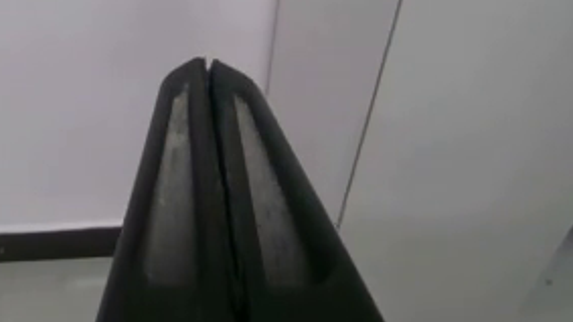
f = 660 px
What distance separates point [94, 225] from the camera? 94.8 cm
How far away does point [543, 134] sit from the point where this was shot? 57.2 cm
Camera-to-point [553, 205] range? 66.2 cm
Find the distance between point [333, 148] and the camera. 58.9 cm
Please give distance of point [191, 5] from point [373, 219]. 30.3 cm
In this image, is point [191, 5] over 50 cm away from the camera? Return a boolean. true
